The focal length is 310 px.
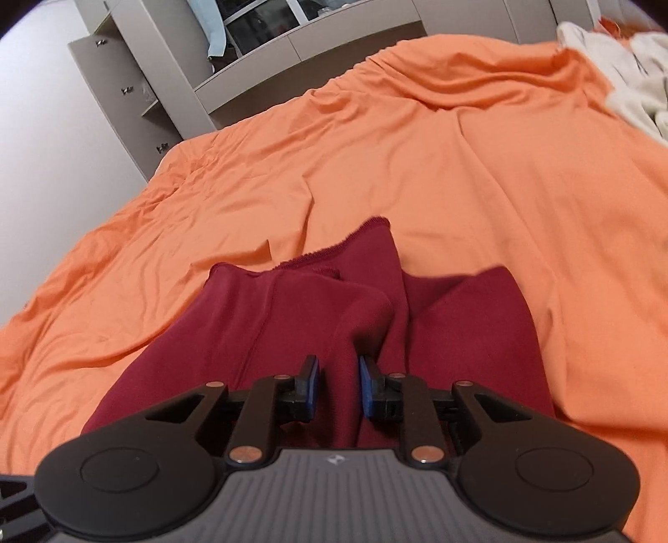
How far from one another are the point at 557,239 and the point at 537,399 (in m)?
0.15

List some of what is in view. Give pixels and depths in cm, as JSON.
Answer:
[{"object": "orange bedsheet", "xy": [418, 146], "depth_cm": 40.7}]

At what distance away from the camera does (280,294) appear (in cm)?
20.0

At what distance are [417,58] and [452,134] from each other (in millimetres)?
358

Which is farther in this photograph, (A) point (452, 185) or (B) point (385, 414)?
(A) point (452, 185)

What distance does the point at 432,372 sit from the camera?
5.19 inches

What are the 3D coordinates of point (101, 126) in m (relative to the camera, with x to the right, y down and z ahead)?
(-1.533, -1.067, 1.356)

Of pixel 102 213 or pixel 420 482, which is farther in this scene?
pixel 102 213

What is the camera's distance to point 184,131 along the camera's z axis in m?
1.67

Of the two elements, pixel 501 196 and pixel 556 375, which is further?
pixel 501 196

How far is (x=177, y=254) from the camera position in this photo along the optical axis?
530 millimetres

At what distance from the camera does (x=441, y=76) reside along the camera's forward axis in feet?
1.71

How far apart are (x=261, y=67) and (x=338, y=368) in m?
1.80

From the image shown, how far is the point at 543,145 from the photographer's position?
0.24 m

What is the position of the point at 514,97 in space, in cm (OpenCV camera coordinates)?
(32.1, -35.2, 41.2)

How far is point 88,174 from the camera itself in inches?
52.12

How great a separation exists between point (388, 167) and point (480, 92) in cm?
31.6

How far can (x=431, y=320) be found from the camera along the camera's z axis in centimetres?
16.7
